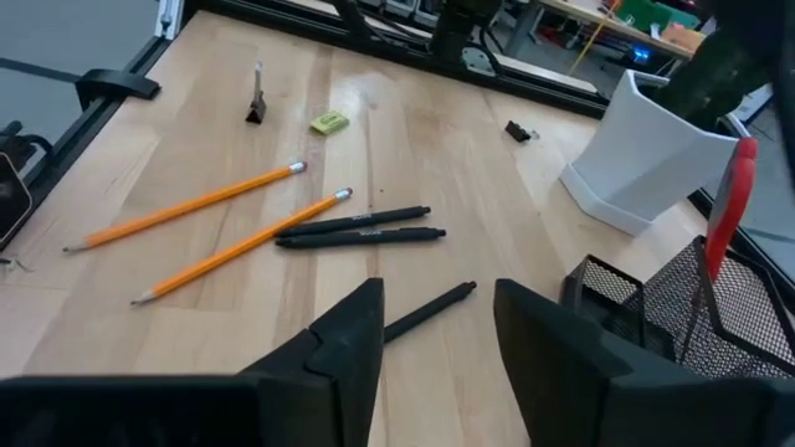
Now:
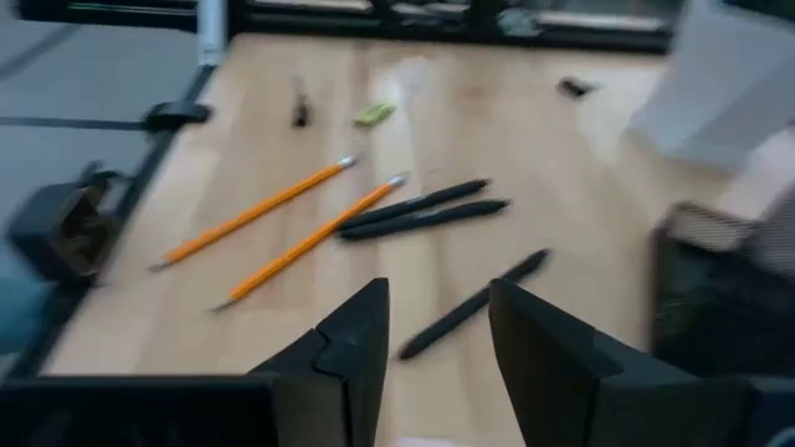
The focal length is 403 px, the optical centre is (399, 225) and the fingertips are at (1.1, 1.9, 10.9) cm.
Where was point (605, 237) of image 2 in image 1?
[525, 278]
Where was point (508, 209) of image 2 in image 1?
[444, 239]
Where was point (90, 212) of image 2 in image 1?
[7, 178]
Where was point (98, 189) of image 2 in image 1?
[19, 153]
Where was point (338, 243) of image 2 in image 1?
[276, 251]
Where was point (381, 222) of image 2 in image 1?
[325, 235]
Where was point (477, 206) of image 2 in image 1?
[420, 232]
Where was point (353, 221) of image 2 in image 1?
[295, 229]
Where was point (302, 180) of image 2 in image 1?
[249, 179]
